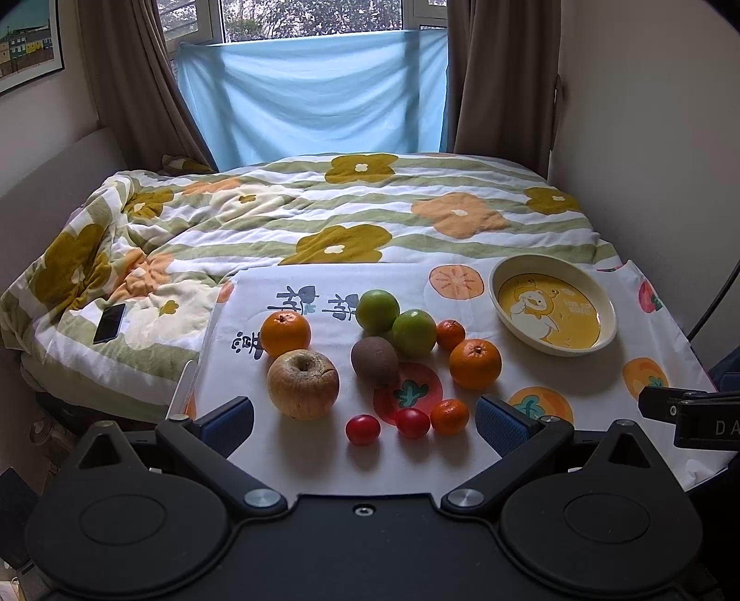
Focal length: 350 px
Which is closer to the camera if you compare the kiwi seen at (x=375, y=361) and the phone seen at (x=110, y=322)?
The kiwi.

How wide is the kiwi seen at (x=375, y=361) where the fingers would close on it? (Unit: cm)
About 5.2 cm.

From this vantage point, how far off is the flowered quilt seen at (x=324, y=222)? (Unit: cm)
About 99.6 cm.

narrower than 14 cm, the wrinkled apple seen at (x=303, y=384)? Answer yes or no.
Yes.

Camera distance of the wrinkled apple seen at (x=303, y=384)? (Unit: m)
About 0.312 m.

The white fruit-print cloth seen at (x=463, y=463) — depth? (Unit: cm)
About 30.9 cm.

